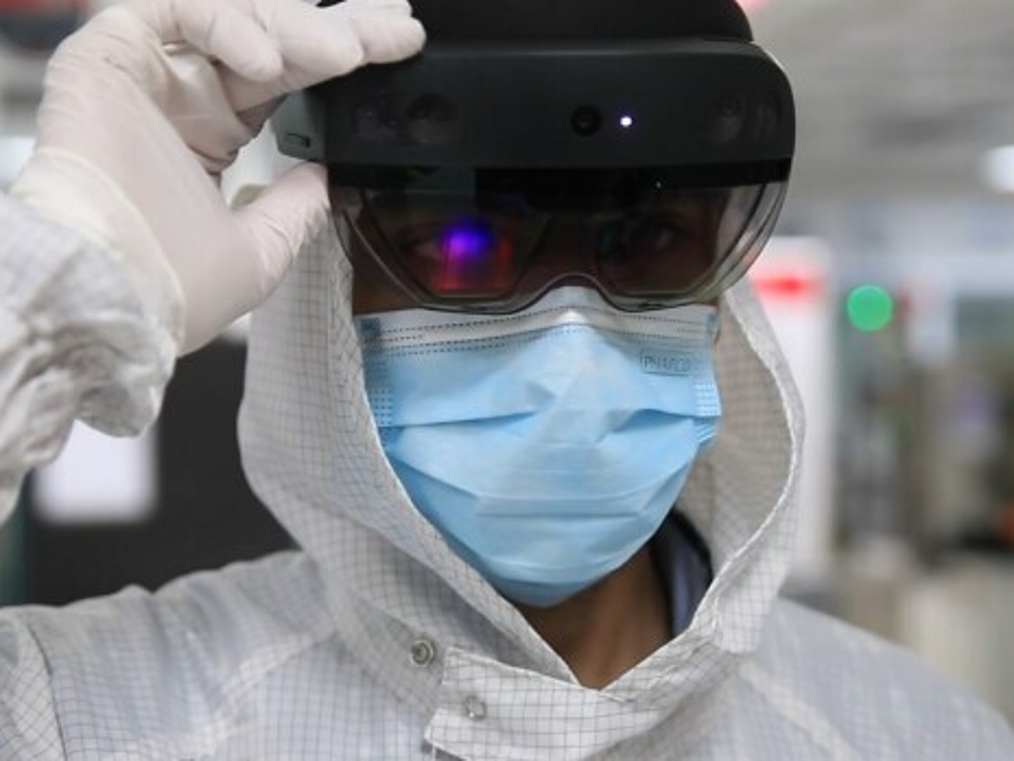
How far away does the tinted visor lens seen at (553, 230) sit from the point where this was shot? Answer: approximately 87.8 centimeters
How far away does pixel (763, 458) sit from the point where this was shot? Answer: approximately 98.6 centimeters
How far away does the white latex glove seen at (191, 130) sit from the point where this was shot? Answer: approximately 86.0 centimeters
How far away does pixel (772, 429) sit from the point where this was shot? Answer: approximately 98.2 centimeters
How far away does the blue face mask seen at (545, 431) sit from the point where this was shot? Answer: approximately 87.6 centimeters
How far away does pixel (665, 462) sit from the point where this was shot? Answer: approximately 89.9 centimeters
